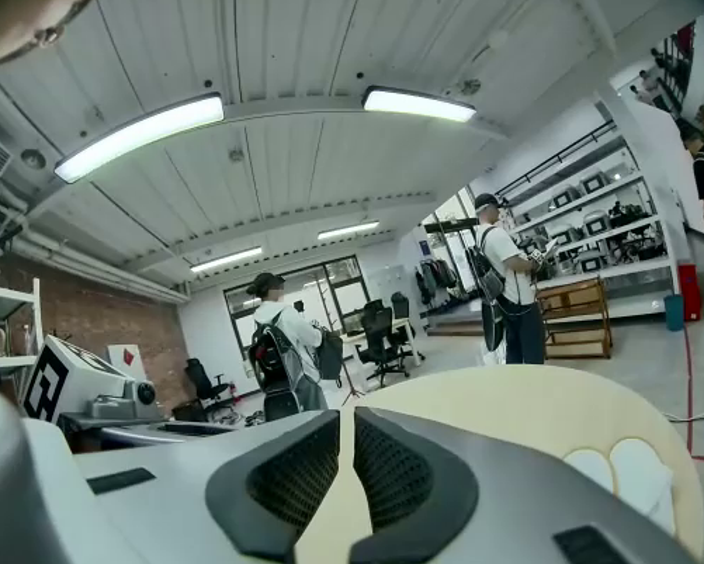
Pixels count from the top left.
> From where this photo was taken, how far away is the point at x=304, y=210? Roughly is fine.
Estimated at 336 cm.
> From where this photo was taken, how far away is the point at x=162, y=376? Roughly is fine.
Estimated at 263 cm.
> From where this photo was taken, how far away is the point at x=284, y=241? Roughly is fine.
Estimated at 422 cm.
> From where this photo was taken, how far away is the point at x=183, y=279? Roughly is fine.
Estimated at 387 cm.
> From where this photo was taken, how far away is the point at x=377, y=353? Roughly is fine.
Estimated at 266 cm.
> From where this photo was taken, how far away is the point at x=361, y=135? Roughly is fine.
Estimated at 218 cm.
